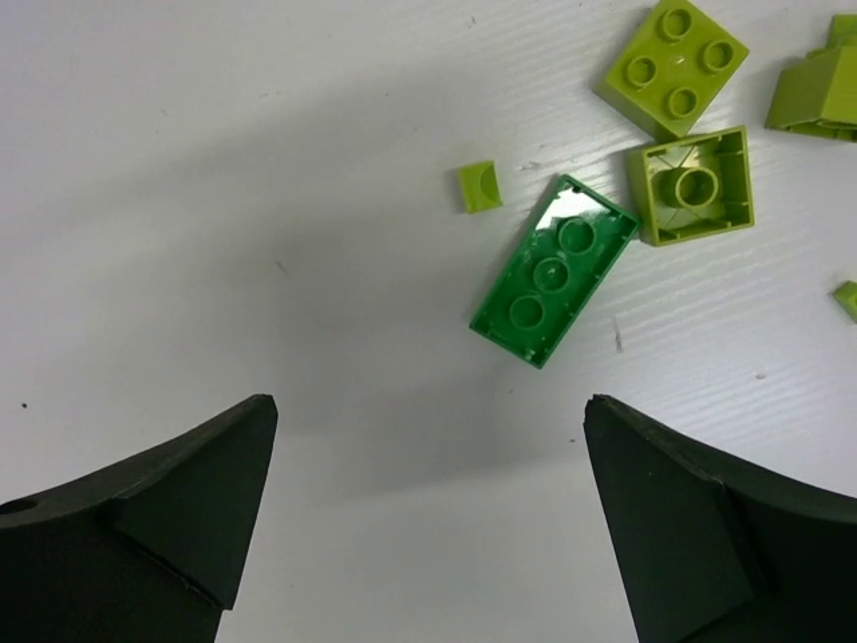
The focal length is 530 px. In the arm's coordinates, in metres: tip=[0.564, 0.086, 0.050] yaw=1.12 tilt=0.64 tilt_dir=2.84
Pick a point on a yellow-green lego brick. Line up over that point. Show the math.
Yellow-green lego brick: pixel (679, 59)
Going straight down, the gripper lands at: (446, 346)
Gap right in the image ≈ 0.073 m
Gap up in the image ≈ 0.099 m
Image right, in the arm's axes = (cos(yaw), sin(yaw)) = (cos(1.12), sin(1.12)) = (0.436, 0.900)
Image up, in the arm's axes = (-sin(yaw), cos(yaw)) = (-0.900, 0.436)
Move = gap right × image right + gap up × image up = 0.073 × (0.436, 0.900) + 0.099 × (-0.900, 0.436) = (-0.057, 0.109) m
Target = tip + move = (0.564, 0.086) + (-0.057, 0.109) = (0.507, 0.195) m
Length of the move = √((-0.057)² + 0.109²) = 0.123 m
Already lined up (within 0.02 m)? 0.123 ≥ 0.02, so no
